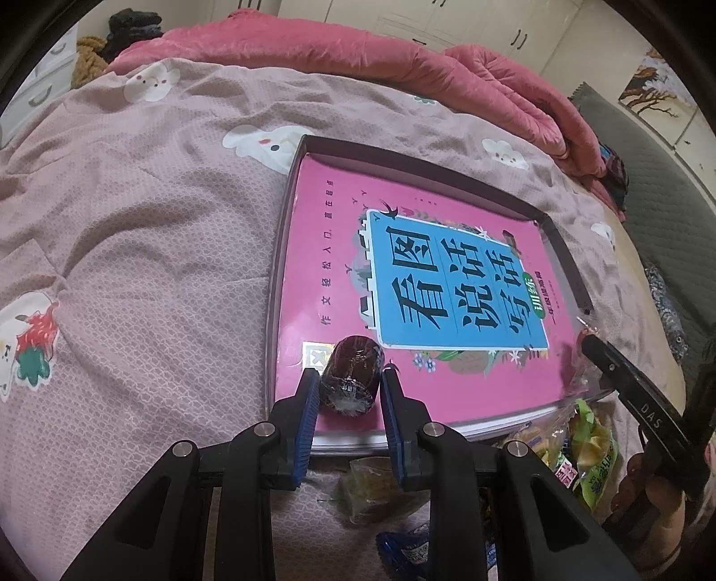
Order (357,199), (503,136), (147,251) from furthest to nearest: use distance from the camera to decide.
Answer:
(503,136), (357,199), (147,251)

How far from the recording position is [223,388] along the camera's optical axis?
123mm

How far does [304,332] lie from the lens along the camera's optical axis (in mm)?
150

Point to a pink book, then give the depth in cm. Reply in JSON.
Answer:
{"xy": [339, 250], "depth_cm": 18.4}

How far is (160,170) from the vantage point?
0.165 metres

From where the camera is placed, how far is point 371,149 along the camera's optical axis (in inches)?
8.50

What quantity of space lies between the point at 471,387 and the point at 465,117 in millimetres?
463

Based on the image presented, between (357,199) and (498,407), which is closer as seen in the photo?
(498,407)

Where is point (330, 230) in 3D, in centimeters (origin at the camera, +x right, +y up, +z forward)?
(-1.6, 5.3, 18.9)

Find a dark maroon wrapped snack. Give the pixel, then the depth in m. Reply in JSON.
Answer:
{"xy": [353, 373], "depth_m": 0.111}

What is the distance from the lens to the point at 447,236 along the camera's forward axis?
226 millimetres

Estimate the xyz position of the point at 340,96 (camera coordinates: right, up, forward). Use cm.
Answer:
(-1.6, 28.5, 29.6)

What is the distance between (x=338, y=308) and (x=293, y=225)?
67 mm

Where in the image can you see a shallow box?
[286, 233]

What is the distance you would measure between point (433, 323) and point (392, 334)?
0.032 metres

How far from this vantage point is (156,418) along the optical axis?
0.091 m

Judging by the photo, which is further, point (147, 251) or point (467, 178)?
point (467, 178)

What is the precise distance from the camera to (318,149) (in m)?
0.210

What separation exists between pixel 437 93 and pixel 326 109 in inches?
17.53

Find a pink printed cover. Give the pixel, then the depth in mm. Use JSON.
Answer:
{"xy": [134, 223], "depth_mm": 139}

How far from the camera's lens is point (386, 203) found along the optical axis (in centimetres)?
22.2
